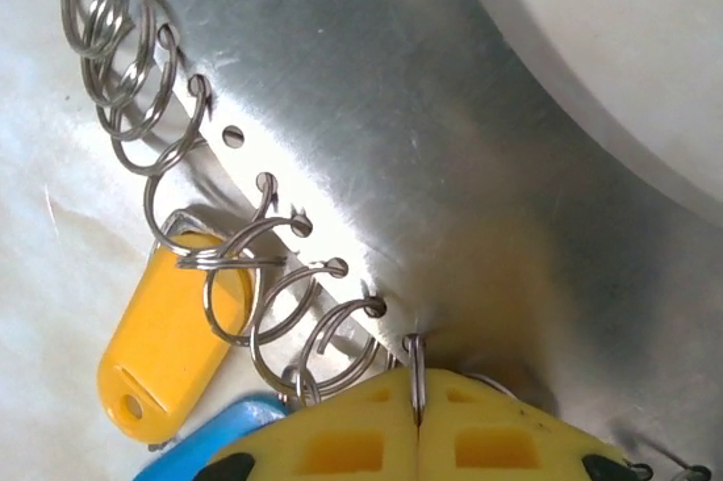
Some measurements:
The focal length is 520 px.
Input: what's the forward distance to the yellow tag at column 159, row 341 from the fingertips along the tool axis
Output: Around 9 millimeters
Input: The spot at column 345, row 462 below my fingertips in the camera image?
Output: Yes
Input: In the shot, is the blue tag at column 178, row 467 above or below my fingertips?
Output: Below
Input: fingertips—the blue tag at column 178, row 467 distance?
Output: Around 55 millimeters
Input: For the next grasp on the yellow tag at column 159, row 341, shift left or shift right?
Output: Left
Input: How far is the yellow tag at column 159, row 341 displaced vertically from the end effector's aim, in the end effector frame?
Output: Up by 5 millimeters
